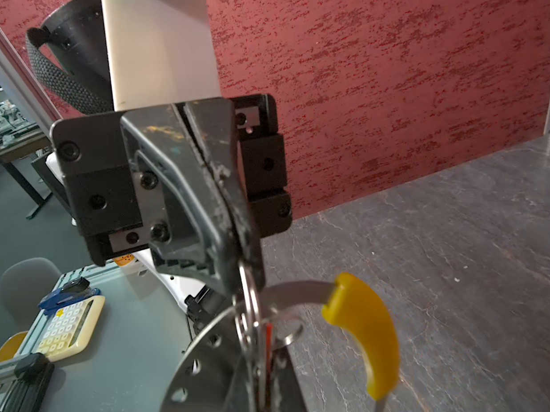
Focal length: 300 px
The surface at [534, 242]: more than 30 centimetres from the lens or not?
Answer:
yes
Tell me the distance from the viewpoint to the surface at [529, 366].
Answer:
39.1 centimetres.
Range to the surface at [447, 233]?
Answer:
The depth is 56.3 centimetres.
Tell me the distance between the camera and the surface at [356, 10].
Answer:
Looks like 53.6 centimetres.
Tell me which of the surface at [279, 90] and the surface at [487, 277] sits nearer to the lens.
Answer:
The surface at [487, 277].
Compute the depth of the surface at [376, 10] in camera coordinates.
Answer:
It's roughly 54.1 centimetres from the lens.
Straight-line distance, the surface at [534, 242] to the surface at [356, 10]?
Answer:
Best guess: 46.7 centimetres.
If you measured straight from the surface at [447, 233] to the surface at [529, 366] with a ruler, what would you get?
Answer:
Around 21.9 centimetres, point to point.
